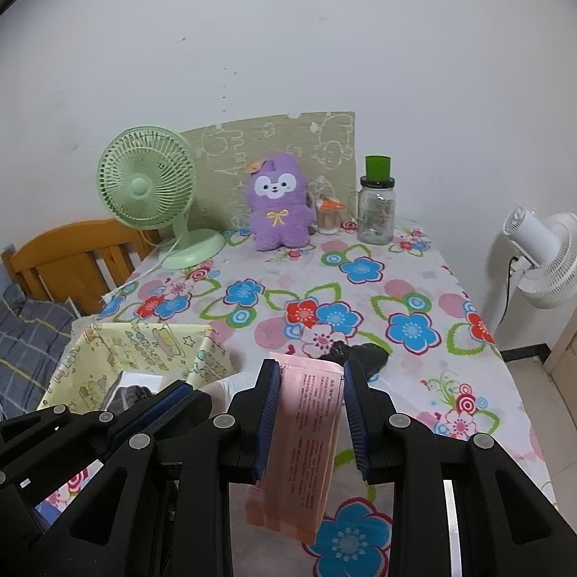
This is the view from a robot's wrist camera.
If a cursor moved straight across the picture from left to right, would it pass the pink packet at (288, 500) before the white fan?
yes
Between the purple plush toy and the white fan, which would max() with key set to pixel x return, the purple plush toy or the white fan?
the white fan
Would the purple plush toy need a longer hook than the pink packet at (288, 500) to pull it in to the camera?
yes
